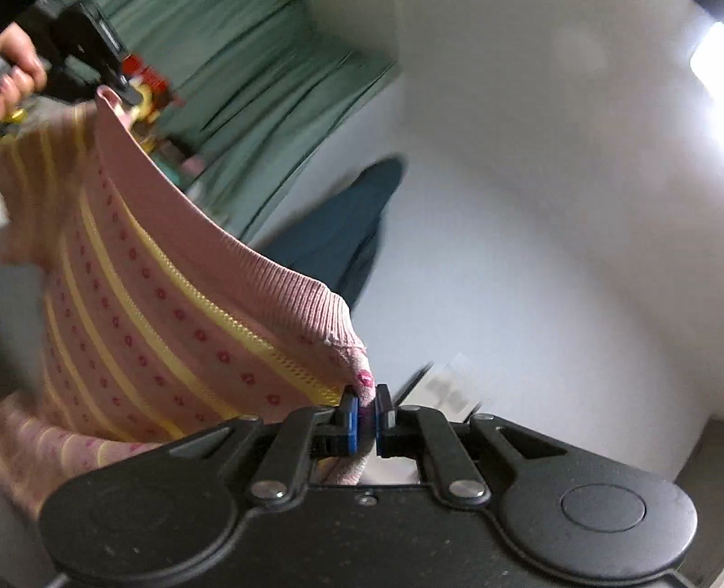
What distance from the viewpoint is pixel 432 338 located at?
172.3 centimetres

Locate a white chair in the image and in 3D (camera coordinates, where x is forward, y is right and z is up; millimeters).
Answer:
[448,383], at (1663, 448, -464)

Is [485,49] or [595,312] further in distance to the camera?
[595,312]

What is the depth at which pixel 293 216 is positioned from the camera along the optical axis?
1.692 metres

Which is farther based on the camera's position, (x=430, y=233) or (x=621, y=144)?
(x=430, y=233)

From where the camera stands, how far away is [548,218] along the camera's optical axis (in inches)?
69.25

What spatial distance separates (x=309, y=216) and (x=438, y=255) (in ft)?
2.468

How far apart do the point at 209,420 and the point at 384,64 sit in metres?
2.081

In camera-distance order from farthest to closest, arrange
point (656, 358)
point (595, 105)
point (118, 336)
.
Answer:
1. point (656, 358)
2. point (595, 105)
3. point (118, 336)

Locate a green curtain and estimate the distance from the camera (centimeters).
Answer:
(254,89), 152.6 centimeters

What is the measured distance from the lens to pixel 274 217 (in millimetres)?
1611

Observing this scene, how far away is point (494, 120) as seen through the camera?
150.9cm

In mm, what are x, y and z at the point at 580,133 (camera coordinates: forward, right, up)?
(1166, 981, 749)

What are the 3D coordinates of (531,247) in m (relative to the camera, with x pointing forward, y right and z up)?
(1.776, 0.983, 0.283)

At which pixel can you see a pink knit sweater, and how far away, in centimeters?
(148, 316), 15.4 centimeters

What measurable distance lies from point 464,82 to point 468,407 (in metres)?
1.716

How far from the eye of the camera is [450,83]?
1517 mm

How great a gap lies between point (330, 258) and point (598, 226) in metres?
1.428

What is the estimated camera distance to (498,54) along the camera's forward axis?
116.0 centimetres

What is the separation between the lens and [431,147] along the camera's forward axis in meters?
1.945
